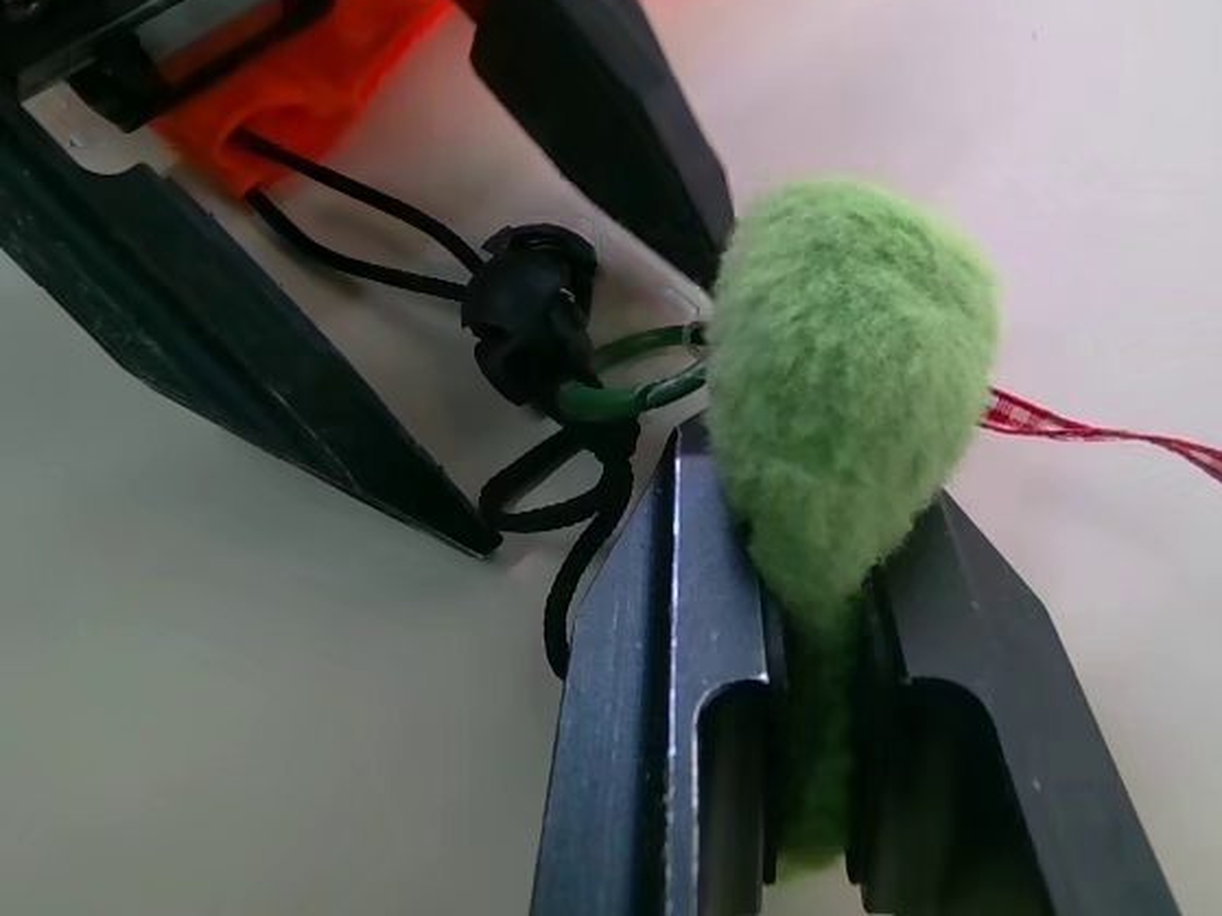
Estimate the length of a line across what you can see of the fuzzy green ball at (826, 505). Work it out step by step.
True size ≈ 4.6 cm
Opposite edges: (788, 755), (875, 189)
Size in the image = √((875 - 788)² + (755 - 189)²) = 573 px
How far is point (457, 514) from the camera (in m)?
0.105
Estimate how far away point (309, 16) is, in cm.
12.0
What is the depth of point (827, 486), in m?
0.063
